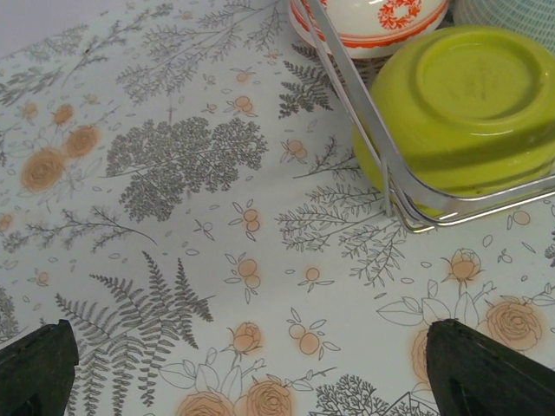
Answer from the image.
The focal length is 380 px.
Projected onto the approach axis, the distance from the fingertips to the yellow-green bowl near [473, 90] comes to twelve centimetres.
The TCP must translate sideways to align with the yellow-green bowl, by eleven centimetres right.
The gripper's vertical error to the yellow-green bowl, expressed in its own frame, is five centimetres up.
